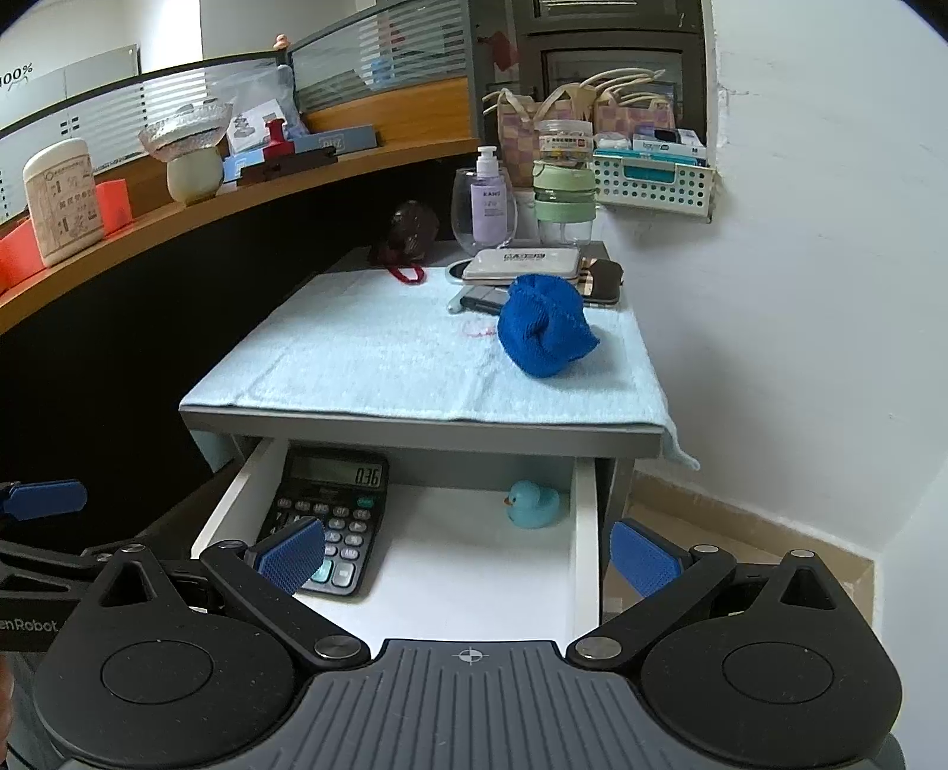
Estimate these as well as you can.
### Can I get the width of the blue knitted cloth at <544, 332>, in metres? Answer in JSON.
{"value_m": 0.071}

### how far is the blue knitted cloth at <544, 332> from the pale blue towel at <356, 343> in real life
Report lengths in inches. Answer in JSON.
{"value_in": 7.2}

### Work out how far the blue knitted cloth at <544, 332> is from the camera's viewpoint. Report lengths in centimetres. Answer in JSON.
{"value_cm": 29.8}

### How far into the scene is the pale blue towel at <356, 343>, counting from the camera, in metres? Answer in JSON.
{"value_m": 0.395}

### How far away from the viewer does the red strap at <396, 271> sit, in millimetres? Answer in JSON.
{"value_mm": 541}

